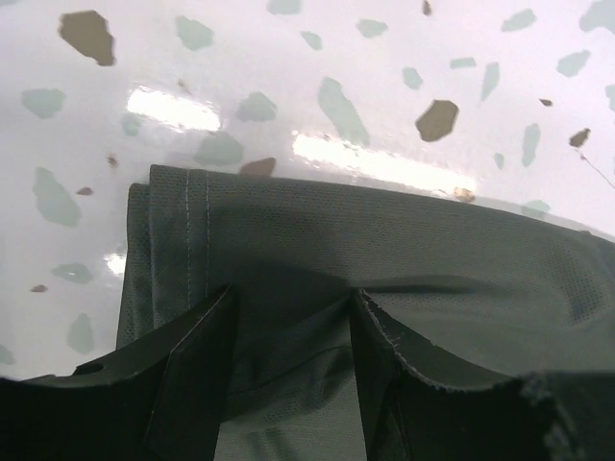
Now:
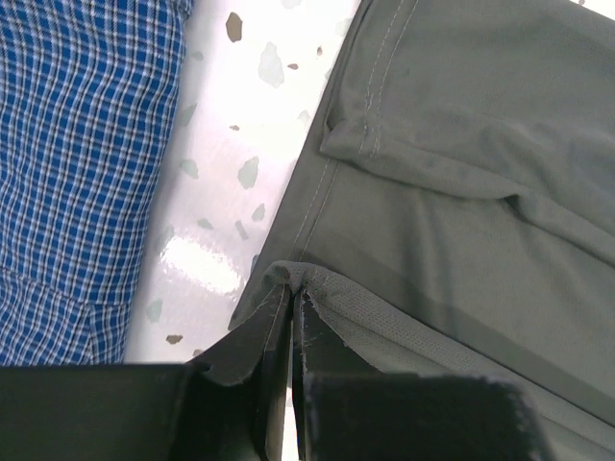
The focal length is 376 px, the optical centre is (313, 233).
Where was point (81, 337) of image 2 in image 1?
out of view
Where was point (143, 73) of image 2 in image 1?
out of view
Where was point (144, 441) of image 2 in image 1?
on the gripper
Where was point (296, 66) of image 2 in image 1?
[89, 190]
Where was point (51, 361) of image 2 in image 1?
out of view
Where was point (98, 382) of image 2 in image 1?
on the gripper
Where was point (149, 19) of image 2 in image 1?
out of view
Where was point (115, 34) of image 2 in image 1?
out of view
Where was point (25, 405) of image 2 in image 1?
on the gripper
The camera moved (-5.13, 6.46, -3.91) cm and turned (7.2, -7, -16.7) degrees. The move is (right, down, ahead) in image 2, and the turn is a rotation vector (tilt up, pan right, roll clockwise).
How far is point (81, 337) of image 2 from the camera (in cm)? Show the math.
In image 1: out of view, so can't triangulate
Depth: about 17.4 cm
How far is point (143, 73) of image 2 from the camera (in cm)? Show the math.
In image 1: out of view, so can't triangulate
Depth: about 15.4 cm
